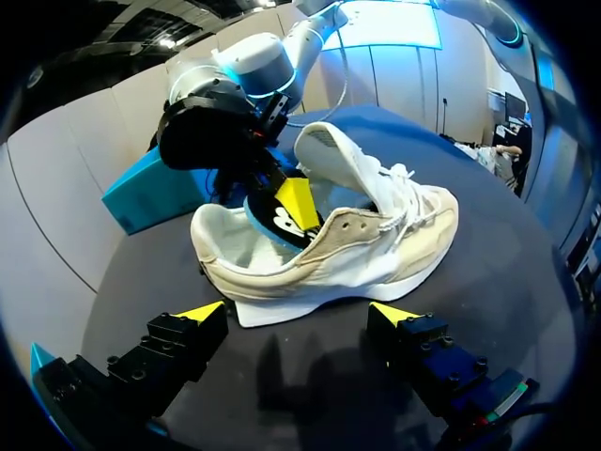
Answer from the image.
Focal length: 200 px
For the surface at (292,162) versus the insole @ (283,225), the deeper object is the surface at (292,162).
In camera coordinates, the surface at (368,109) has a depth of 72.6 cm.
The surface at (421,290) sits 17.5 cm from the camera.
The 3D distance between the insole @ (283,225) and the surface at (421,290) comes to 15.9 cm.
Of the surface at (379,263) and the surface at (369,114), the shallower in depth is the surface at (379,263).
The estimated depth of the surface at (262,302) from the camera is 15.8 cm.
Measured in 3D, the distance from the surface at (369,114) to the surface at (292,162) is 47.8 cm.
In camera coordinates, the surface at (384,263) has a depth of 14.8 cm.
